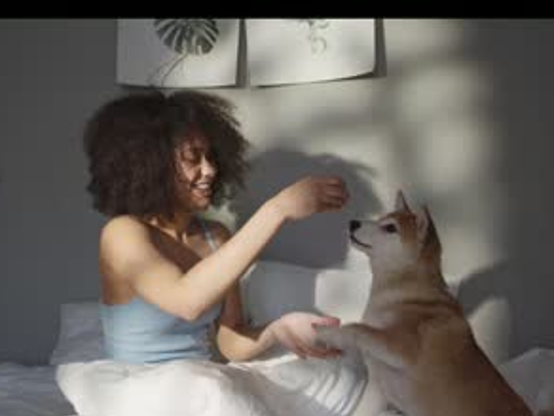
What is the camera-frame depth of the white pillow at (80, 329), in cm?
218.4
